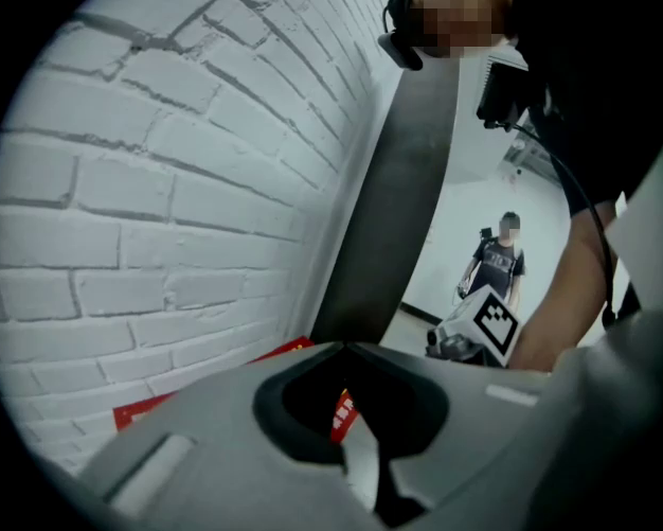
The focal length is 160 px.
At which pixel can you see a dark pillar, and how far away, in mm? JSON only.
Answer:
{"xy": [395, 207], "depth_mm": 368}

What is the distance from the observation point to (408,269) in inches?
13.95

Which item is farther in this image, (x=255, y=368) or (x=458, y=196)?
(x=458, y=196)

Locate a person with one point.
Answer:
[495,265]

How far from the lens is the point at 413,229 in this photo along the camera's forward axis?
0.348 meters

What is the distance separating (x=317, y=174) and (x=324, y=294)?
31.4 centimetres

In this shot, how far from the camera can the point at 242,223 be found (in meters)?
0.222

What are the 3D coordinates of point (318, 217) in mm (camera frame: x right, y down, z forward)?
(-31, -113, 368)

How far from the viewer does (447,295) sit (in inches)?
92.06

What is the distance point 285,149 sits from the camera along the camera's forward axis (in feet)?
0.743

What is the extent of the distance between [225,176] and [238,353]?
0.350 metres

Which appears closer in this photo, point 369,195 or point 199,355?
point 199,355

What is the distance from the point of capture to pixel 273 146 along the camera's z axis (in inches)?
8.19

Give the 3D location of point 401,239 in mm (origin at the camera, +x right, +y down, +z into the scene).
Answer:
(169, -64, 362)

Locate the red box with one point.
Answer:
(136, 414)

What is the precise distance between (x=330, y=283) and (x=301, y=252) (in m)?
0.136

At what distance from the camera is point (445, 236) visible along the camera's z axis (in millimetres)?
2421

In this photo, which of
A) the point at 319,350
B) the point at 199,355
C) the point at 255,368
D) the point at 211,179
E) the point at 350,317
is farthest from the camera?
the point at 350,317

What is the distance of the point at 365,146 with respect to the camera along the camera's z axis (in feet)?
1.228

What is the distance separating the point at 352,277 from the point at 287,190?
264 mm
